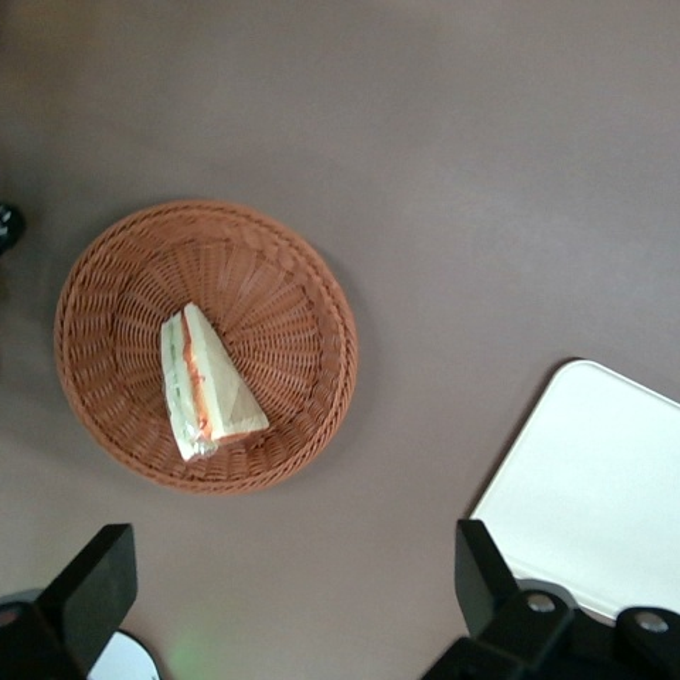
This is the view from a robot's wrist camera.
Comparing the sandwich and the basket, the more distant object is the basket.
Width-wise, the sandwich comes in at 6.9 centimeters.
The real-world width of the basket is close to 28.9 centimeters.
